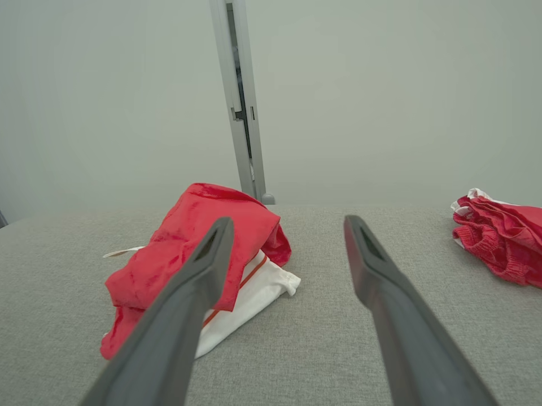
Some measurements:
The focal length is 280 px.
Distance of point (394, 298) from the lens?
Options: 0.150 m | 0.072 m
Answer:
0.072 m
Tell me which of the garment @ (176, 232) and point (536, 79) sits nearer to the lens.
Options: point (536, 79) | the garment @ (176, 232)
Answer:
the garment @ (176, 232)
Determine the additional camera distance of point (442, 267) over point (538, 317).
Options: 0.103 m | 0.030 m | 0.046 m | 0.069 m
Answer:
0.069 m
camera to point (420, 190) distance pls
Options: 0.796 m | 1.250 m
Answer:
0.796 m
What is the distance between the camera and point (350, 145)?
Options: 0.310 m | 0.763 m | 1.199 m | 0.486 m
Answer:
0.763 m
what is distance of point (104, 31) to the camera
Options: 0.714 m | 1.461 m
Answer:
0.714 m
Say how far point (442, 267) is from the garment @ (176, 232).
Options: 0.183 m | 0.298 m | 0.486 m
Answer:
0.298 m
